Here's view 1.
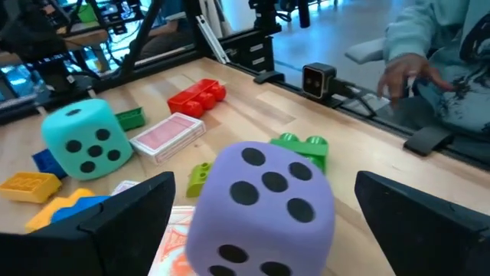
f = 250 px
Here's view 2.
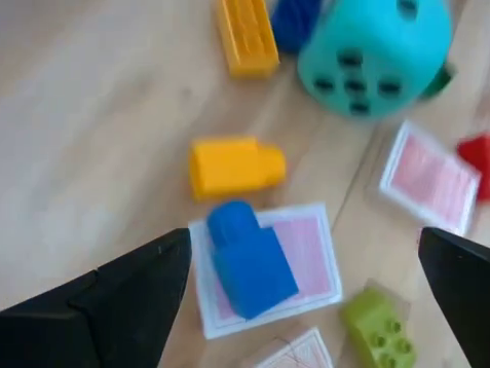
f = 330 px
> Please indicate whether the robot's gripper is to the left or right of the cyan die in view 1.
Right
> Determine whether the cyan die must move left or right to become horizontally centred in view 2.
Left
